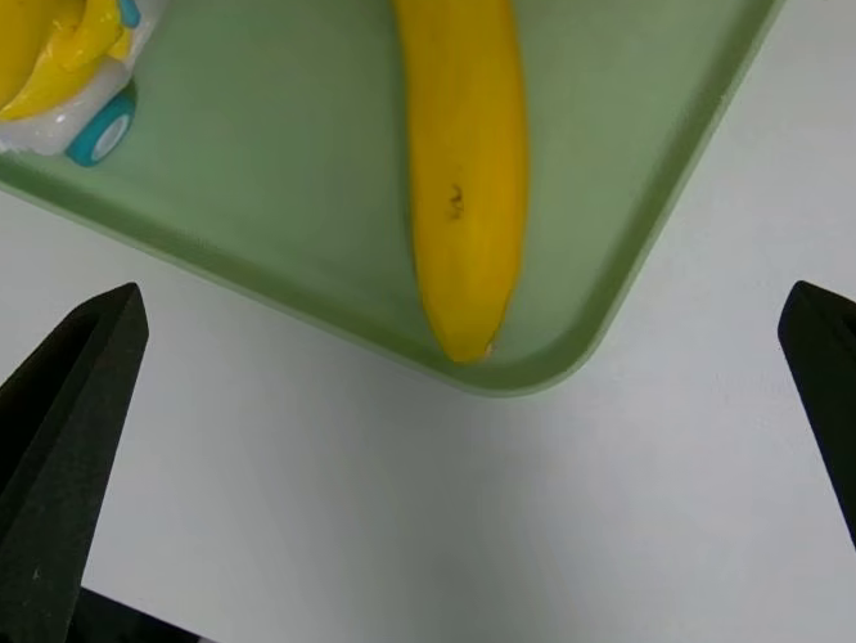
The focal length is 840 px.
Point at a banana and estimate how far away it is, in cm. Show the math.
Location: (453, 81)
Endpoints: (408, 119), (522, 97)
Size in pixels = √((522 - 408)² + (119 - 97)²) = 116 px
Actual size ≈ 3.1 cm
Depth = focal length · actual size / size in pixels = 840 · 3.1 / 116 = 22.4 cm
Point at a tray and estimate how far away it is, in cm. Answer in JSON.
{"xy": [247, 184], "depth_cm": 26.7}
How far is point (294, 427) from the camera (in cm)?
29.4
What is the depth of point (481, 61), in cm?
21.8
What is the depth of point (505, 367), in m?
0.279
